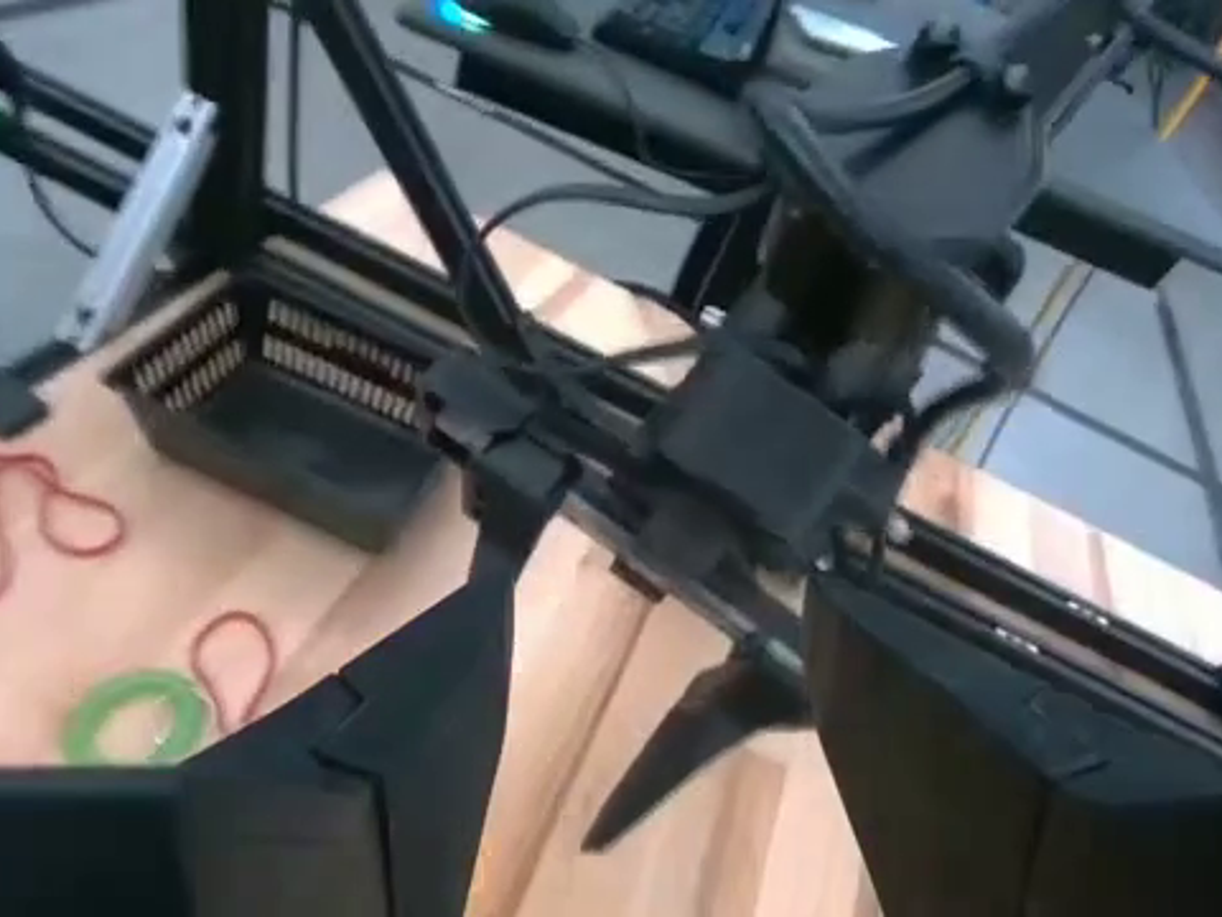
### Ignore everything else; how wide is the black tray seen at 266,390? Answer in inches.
6in

